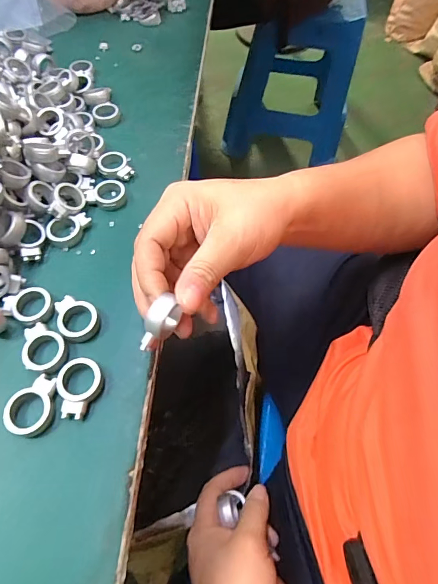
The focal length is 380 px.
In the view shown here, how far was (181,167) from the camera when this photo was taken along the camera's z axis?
34.3 cm

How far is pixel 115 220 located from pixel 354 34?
1.01 m

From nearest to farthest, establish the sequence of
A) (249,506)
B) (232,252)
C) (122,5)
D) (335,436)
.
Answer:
(232,252) < (335,436) < (249,506) < (122,5)

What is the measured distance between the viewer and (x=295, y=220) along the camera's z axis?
0.26 metres

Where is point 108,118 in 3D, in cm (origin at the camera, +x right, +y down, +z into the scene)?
(-10.9, -17.0, 35.6)

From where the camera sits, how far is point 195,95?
39.1 cm

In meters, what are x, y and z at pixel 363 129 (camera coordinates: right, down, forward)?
(0.556, -0.630, 1.469)

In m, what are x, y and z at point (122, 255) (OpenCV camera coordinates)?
(-0.075, -0.028, 0.291)

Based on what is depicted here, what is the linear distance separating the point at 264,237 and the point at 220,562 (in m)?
0.23

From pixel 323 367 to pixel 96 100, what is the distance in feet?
1.10

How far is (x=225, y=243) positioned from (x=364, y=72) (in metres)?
1.73

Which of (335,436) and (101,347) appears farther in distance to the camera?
(335,436)

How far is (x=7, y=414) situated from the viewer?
218mm

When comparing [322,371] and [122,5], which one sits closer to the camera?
[322,371]

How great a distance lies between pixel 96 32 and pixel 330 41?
0.80m

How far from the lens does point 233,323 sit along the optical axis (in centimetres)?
42.1

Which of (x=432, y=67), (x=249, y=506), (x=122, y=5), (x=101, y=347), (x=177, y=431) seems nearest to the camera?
(x=101, y=347)

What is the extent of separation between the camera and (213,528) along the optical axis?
12.27 inches

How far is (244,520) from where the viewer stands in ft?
1.04

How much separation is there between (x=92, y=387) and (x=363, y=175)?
235 mm

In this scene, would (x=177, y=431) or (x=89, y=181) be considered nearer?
(x=89, y=181)

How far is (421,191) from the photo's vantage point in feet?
0.95

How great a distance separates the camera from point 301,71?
1.37 metres
